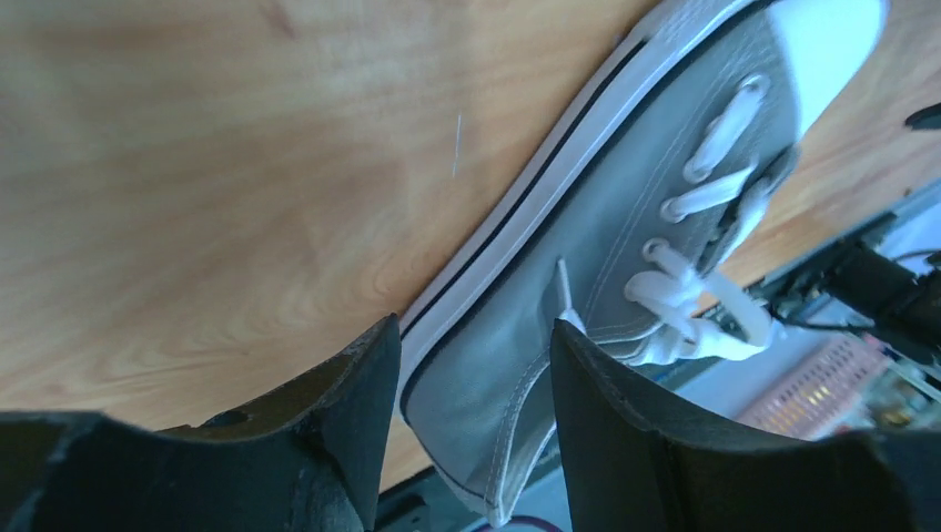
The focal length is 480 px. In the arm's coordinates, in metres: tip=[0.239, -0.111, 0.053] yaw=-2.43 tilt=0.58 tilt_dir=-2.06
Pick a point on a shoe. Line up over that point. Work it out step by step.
Shoe: pixel (631, 205)
Going straight down, the gripper lands at: (407, 246)
Offset right in the image ~ 0.073 m
Offset up in the image ~ 0.017 m
Image right, in the arm's axes = (cos(yaw), sin(yaw)) = (cos(-2.43), sin(-2.43)) = (-0.757, -0.653)
Image up, in the arm's axes = (-sin(yaw), cos(yaw)) = (0.653, -0.757)
Move = offset right * image right + offset up * image up = 0.073 * (-0.757, -0.653) + 0.017 * (0.653, -0.757) = (-0.044, -0.061) m
Goal = tip + move = (0.239, -0.111) + (-0.044, -0.061) = (0.195, -0.172) m
Distance to move = sqrt((-0.044)**2 + (-0.061)**2) = 0.075 m
Lined up already (within 0.02 m)? 0.075 >= 0.02, so no
